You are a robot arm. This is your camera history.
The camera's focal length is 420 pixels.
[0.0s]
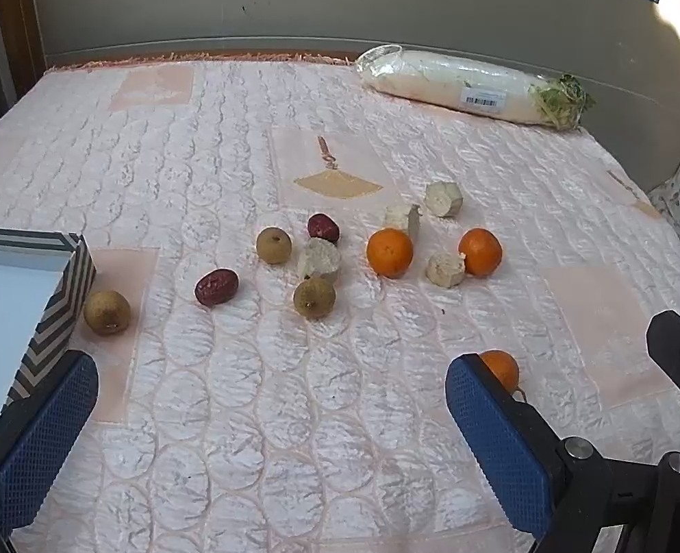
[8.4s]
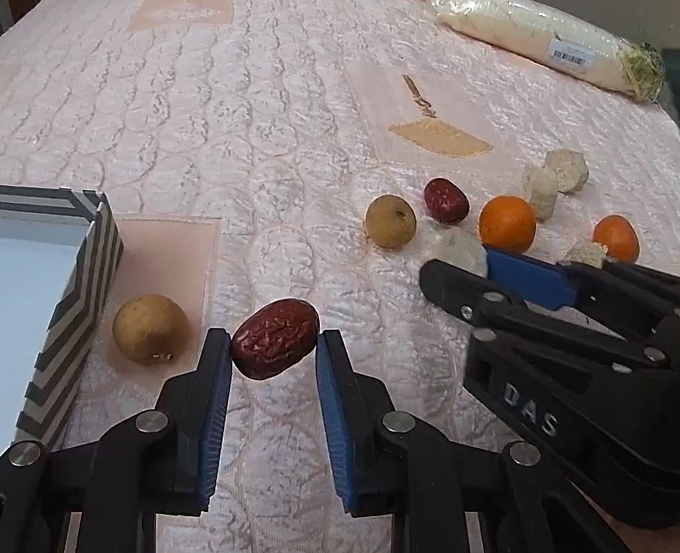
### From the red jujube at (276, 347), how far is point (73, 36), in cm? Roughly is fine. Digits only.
38

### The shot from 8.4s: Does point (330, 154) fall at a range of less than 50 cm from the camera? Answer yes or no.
yes

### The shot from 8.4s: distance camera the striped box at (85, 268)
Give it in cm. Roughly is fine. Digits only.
13

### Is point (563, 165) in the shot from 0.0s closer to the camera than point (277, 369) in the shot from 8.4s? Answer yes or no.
no

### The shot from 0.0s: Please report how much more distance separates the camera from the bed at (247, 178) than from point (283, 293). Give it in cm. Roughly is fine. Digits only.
8

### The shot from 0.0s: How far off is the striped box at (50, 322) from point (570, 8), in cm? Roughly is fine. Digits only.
104

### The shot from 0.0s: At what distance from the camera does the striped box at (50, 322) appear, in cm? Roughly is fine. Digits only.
19

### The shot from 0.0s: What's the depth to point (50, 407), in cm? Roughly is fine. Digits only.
7

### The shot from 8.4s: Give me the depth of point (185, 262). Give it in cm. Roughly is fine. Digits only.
18

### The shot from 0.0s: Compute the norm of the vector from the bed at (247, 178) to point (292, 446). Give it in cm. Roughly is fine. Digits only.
23

